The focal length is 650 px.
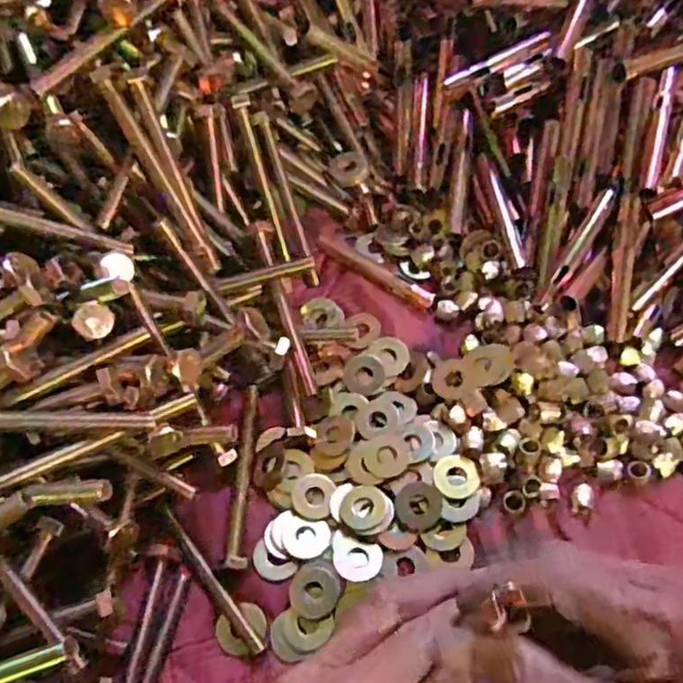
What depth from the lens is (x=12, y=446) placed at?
0.33 meters

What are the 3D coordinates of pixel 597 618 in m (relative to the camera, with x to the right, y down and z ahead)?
(0.087, 0.094, 0.209)

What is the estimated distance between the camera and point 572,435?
34.4 centimetres

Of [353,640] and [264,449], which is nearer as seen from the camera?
[353,640]

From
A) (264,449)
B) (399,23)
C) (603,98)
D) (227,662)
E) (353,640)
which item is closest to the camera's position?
(353,640)

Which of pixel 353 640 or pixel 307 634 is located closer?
pixel 353 640

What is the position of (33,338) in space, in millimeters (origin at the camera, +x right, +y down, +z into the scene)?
(-134, 0, 290)

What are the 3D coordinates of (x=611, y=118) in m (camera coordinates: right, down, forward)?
(0.158, -0.128, 0.393)

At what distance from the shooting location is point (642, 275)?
0.39m

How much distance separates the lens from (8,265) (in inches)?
12.06

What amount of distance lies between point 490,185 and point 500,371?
126 mm

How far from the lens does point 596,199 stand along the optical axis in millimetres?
389

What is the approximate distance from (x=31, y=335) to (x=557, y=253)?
28.0cm

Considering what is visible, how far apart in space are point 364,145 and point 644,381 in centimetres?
23.1

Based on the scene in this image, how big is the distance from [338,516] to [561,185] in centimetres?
23.2

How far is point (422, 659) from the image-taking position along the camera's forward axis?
0.791 ft

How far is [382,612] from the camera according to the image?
0.25 meters

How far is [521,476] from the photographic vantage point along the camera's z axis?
0.34 meters

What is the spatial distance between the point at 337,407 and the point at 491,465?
90 mm

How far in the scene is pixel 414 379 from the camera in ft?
1.23

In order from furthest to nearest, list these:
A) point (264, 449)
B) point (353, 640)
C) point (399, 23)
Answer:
point (399, 23), point (264, 449), point (353, 640)

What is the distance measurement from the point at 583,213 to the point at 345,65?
177 millimetres
